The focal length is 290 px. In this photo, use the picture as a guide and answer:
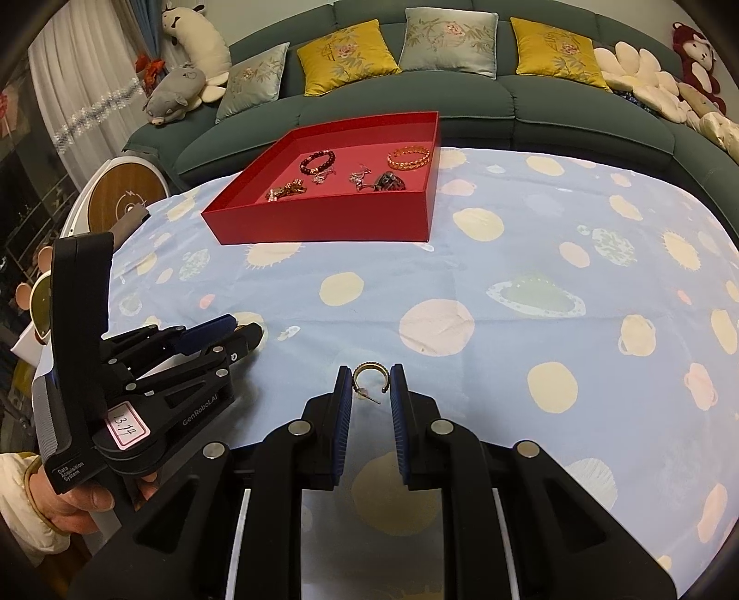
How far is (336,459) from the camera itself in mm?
69

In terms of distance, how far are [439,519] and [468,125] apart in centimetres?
90.3

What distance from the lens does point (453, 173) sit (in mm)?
295

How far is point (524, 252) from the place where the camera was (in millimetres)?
202

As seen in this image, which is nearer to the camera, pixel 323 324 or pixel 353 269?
pixel 323 324

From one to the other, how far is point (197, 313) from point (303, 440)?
0.732 feet

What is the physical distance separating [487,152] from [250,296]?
33.7 centimetres

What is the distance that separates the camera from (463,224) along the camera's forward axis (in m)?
0.23

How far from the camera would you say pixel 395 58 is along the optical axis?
0.91 meters

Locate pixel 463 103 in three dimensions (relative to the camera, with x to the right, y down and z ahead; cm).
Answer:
(27.5, -58.0, 66.1)

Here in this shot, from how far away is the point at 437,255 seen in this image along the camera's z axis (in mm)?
218

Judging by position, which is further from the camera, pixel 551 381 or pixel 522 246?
pixel 522 246

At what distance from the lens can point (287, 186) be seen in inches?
13.00

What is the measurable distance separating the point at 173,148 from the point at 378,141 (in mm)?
1233

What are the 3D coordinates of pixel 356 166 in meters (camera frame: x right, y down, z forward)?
(-0.017, -0.178, 0.352)

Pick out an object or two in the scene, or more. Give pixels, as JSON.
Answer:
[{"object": "round wooden stool", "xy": [123, 193]}]

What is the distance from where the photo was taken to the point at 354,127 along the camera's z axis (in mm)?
376

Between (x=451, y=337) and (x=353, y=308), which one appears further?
(x=353, y=308)
